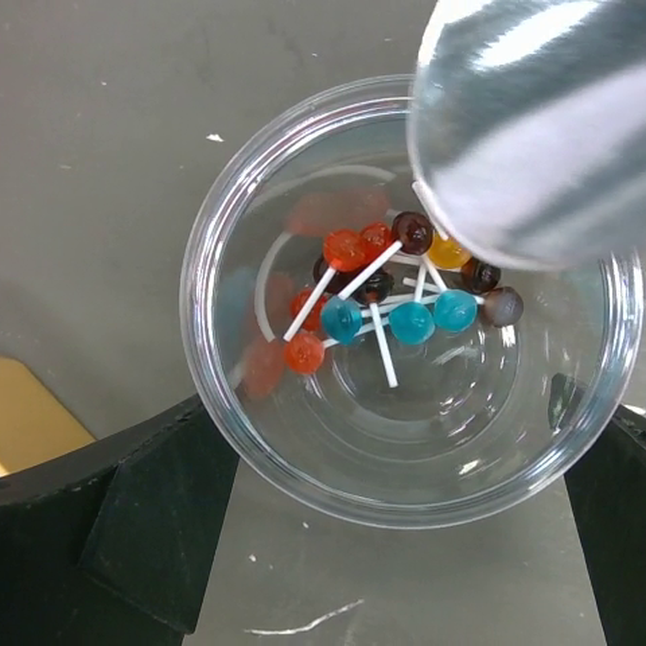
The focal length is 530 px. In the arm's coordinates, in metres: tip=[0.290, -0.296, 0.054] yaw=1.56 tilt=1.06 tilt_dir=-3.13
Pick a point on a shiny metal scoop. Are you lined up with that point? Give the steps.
Shiny metal scoop: pixel (582, 128)
Spot straight below the gripper: (400, 396)
Offset right in the picture ≈ 0.029 m
Offset up in the picture ≈ 0.029 m
Picture right, in the arm's axes = (cos(yaw), sin(yaw)) = (cos(1.56), sin(1.56)) = (0.011, 1.000)
Picture up, in the arm's axes = (-sin(yaw), cos(yaw)) = (-1.000, 0.011)
Move = offset right × picture right + offset up × picture up = 0.029 × (0.011, 1.000) + 0.029 × (-1.000, 0.011) = (-0.029, 0.029) m
New position = tip + move = (0.290, -0.296) + (-0.029, 0.029) = (0.261, -0.267) m
Distance to move = √((-0.029)² + 0.029²) = 0.041 m
Lined up (within 0.02 m)? 0.041 ≥ 0.02, so no
